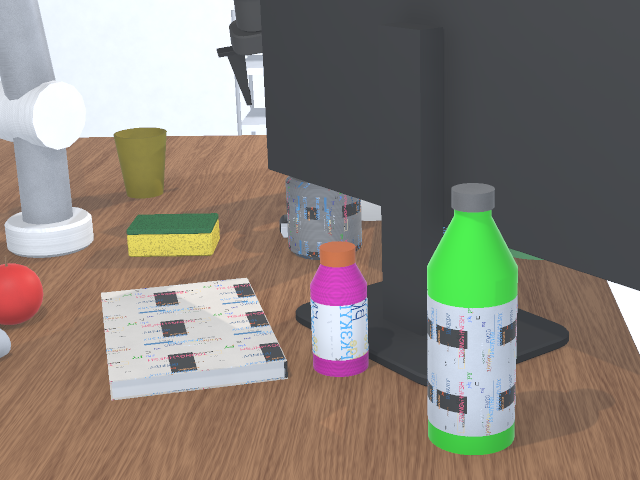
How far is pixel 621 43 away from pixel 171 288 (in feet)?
1.72

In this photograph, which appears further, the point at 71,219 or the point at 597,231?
the point at 71,219

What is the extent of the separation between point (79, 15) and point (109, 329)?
3.27 meters

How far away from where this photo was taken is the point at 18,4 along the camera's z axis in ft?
3.93

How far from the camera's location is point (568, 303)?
1087 millimetres

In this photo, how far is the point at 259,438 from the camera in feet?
2.77

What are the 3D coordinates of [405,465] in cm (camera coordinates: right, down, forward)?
(6.1, 16.1, 79.7)

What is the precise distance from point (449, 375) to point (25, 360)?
40.9 cm

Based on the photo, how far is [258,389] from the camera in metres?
0.93

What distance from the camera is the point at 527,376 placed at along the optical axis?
3.057ft

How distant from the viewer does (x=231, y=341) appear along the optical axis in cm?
98.0

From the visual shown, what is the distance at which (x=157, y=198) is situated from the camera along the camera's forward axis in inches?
59.30

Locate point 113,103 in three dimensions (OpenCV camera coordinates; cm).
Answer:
(-77.1, -51.0, 417.9)

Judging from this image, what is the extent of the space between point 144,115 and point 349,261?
336.3 centimetres

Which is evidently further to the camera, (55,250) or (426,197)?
(55,250)

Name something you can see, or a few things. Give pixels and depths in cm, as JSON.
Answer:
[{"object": "book", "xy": [188, 339], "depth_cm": 98.8}, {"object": "cup", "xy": [142, 160], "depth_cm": 148.6}]

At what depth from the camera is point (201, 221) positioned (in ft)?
4.20

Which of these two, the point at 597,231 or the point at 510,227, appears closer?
the point at 597,231
